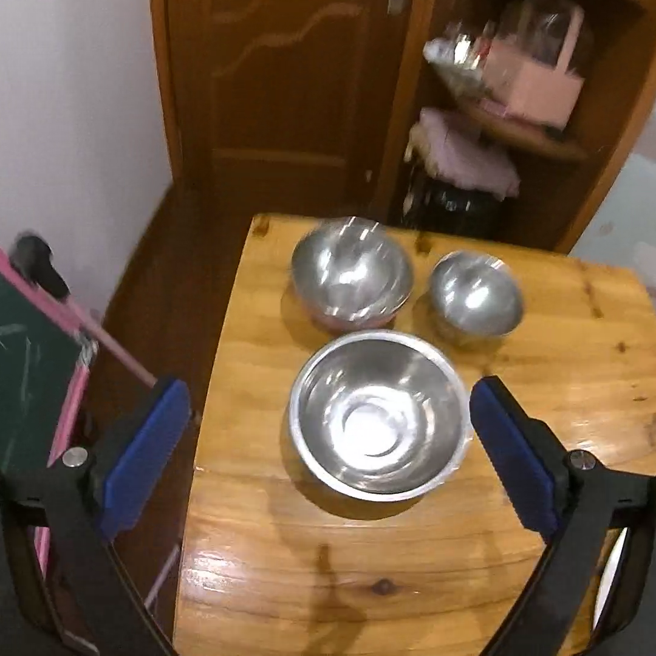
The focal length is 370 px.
> Compared to 200 mm, is the pink-bottomed bowl at 351,271 wider? (Y/N)
N
> nearer the camera? the big steel bowl at 380,423 or the brown door at 280,19
the big steel bowl
> How far from the big steel bowl at 380,423 is the pink-bottomed bowl at 351,271 (mm)?
158 mm
